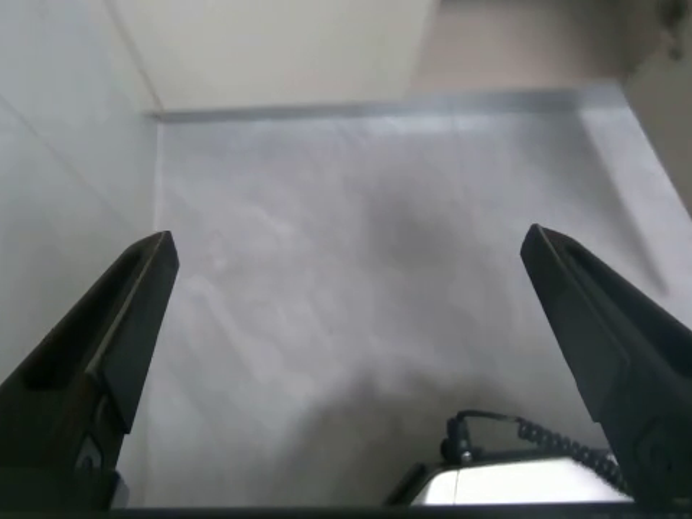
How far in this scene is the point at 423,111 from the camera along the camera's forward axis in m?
0.90

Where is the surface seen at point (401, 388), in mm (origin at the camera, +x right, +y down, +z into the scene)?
(86, 205, 747)

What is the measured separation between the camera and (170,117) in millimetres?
834

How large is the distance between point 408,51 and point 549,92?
0.35 m

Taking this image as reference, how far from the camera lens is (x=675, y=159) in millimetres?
742

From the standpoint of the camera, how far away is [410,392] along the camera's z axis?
746 millimetres

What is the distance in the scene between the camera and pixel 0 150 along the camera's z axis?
38.5 cm

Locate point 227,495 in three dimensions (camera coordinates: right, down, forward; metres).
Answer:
(-0.178, 0.352, 0.679)

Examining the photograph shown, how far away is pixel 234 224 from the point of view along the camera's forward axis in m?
0.81

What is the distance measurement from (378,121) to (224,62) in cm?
33.0

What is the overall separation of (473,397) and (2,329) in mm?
639

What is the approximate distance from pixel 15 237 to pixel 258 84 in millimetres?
429

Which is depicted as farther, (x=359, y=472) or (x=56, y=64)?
(x=359, y=472)

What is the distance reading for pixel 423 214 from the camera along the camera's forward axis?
0.84 metres

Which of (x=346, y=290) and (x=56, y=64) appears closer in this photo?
(x=56, y=64)

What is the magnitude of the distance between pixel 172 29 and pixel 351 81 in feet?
0.89

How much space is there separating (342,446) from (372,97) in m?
0.56

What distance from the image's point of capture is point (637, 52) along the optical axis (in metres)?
0.78

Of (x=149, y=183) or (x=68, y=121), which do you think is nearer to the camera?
(x=68, y=121)

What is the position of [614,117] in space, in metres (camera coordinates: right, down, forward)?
(0.513, -0.272, 0.926)

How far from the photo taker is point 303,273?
791 mm
